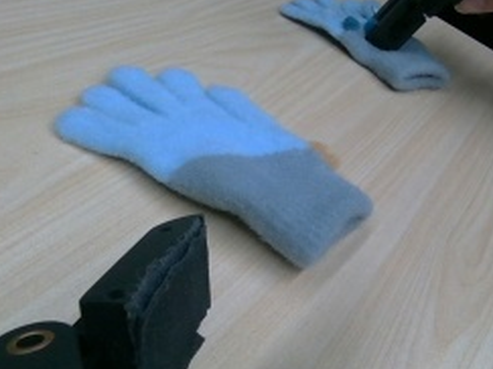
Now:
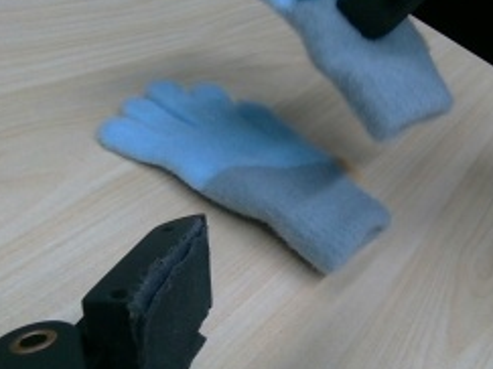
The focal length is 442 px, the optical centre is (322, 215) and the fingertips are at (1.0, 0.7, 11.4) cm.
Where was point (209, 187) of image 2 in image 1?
[175, 179]
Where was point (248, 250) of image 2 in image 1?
[218, 245]
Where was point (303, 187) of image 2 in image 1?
[277, 176]
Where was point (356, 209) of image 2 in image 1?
[333, 198]
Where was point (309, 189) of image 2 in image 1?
[284, 178]
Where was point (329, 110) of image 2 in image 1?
[308, 93]
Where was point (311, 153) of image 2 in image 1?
[288, 139]
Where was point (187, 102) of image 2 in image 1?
[153, 88]
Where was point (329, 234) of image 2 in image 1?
[304, 225]
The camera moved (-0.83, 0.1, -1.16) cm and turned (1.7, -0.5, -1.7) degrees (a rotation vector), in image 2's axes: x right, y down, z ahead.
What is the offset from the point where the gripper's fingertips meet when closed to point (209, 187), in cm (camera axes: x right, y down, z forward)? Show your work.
Same point in image 1: (175, 179)
Lens distortion: small
With the camera's turn undone = (175, 179) rotated by (-1.7, 0.5, 1.7) degrees = (181, 188)
Parallax in x = 181 − 209 = -28 px
Pixels from centre = 181 − 322 = -141 px
Depth = (focal length × move right − pixels from centre × move ahead) / parallax = (442 × (-0.83) − (-141) × (-1.16)) / (-28) = (-366.86 − 163.56) / (-28) = -530.42 / (-28) = 18.9 cm
Right of the camera = (x − centre x) × depth / focal length = (209 − 322) × 18.9 / 442 = -4.8 cm
Down from the camera = (y − centre y) × depth / focal length = (187 − 215) × 18.9 / 442 = -1.2 cm
From the fingertips = (right, down, depth) − fingertips = (-4.8, -1.2, 18.9) − (1.0, 0.7, 11.4) = (-5.8, -1.9, 7.5) cm
If I closed now, would that point be between the fingertips? no
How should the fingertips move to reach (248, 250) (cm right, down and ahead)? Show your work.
Same point in image 1: (218, 245)
Lens distortion: small
With the camera's turn undone = (218, 245) rotated by (-1.7, 0.5, 1.7) degrees = (221, 255)
Parallax in x = 221 − 248 = -27 px
Pixels from centre = 221 − 322 = -101 px
Depth = (focal length × move right − pixels from centre × move ahead) / parallax = (442 × (-0.83) − (-101) × (-1.16)) / (-27) = (-366.86 − 117.16) / (-27) = -484.02 / (-27) = 17.9 cm
Right of the camera = (x − centre x) × depth / focal length = (248 − 322) × 17.9 / 442 = -3.0 cm
Down from the camera = (y − centre y) × depth / focal length = (250 − 215) × 17.9 / 442 = 1.4 cm
From the fingertips = (right, down, depth) − fingertips = (-3.0, 1.4, 17.9) − (1.0, 0.7, 11.4) = (-4.0, 0.7, 6.5) cm
If I closed now, would that point be between the fingertips? no
